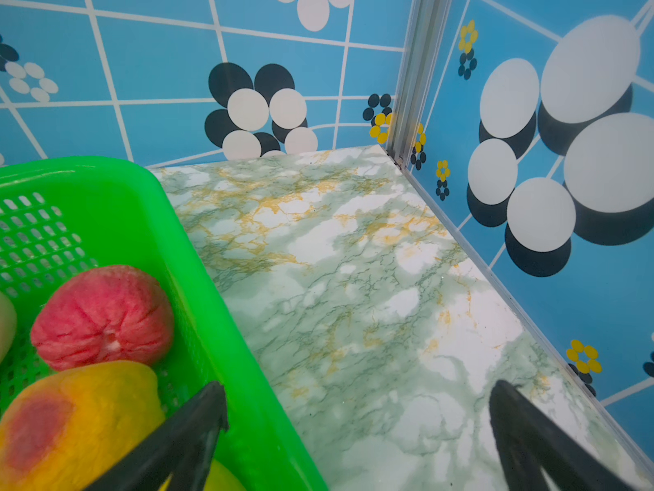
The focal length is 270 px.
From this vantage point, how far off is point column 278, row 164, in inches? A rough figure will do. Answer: The camera is 17 in from point column 278, row 164.
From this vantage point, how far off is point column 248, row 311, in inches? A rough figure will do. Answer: The camera is 10 in from point column 248, row 311.
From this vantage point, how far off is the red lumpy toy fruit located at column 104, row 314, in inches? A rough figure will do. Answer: The camera is 7 in from the red lumpy toy fruit located at column 104, row 314.
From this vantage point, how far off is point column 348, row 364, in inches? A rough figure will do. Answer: The camera is 9 in from point column 348, row 364.
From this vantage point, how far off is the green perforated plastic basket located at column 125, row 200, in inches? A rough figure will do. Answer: The camera is 9 in from the green perforated plastic basket located at column 125, row 200.
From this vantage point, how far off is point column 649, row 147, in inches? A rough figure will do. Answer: The camera is 8 in from point column 649, row 147.
